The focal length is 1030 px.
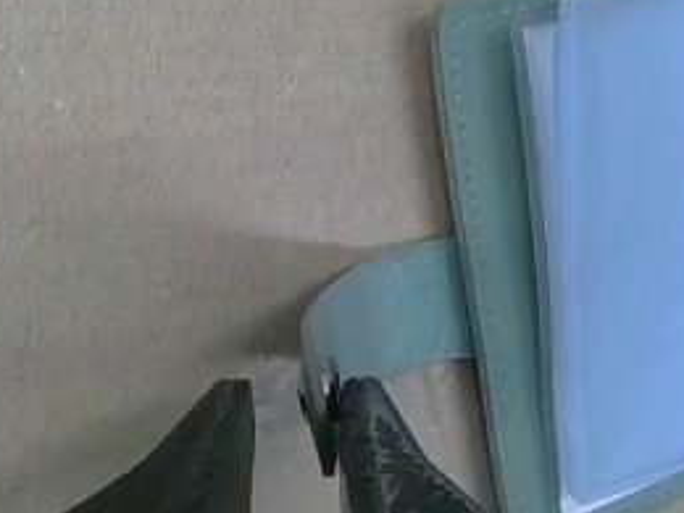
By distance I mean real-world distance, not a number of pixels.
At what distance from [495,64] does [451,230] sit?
30 millimetres

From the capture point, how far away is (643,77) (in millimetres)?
171

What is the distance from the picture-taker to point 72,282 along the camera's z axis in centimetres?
15.7

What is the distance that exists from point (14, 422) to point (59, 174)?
3.9 cm

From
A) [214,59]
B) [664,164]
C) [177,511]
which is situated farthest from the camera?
[664,164]

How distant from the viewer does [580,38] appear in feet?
0.540

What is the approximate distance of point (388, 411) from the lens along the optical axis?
129 millimetres

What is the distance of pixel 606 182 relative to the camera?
0.173 meters

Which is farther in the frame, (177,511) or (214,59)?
(214,59)

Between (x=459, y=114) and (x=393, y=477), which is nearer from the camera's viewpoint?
(x=393, y=477)

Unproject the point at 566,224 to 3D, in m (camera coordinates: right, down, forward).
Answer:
(0.038, -0.005, 0.172)

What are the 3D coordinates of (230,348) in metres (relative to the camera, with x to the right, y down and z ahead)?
(-0.018, 0.015, 0.168)

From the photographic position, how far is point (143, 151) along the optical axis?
0.511ft

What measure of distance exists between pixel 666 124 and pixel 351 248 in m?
0.059

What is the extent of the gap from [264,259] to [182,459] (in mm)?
62

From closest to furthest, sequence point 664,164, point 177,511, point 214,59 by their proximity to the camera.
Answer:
point 177,511 < point 214,59 < point 664,164

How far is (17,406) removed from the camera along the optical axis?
158mm

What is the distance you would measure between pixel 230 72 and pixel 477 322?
0.060m

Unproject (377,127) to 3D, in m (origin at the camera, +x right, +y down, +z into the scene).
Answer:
(0.006, -0.021, 0.168)

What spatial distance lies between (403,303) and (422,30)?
0.046 metres

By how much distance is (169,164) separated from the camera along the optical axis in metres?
0.158

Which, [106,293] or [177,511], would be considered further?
[106,293]

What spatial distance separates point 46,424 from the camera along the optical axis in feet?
0.526
